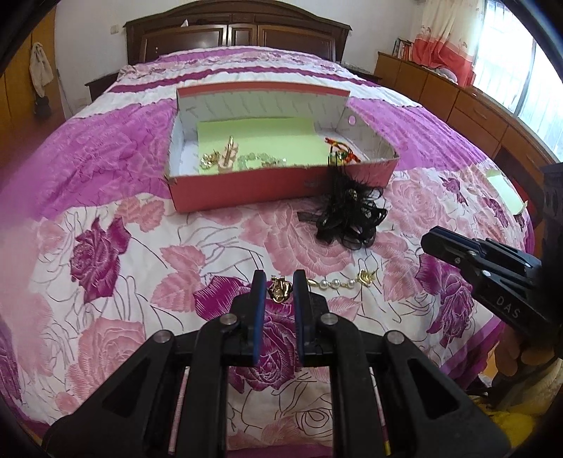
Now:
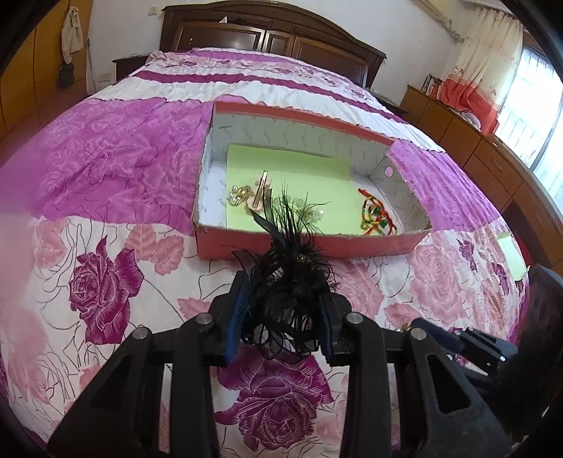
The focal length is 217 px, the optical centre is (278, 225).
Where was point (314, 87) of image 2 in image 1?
[281, 68]
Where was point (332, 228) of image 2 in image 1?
hidden
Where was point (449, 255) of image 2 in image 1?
[431, 188]
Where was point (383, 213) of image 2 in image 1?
[351, 156]
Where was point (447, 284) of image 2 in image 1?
[431, 213]
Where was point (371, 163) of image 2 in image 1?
[334, 116]
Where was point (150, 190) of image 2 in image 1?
[134, 174]
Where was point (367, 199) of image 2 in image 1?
[332, 146]
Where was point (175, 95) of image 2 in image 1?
[148, 99]
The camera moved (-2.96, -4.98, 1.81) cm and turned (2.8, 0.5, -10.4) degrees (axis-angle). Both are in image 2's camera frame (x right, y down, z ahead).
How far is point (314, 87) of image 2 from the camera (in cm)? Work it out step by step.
Same point in image 1: (281, 68)
Lens distortion: too large to triangulate
Depth by eye ≈ 83.7 cm
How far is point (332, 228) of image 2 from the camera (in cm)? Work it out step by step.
Same point in image 1: hidden, so can't triangulate
Depth by eye ≈ 24.7 cm
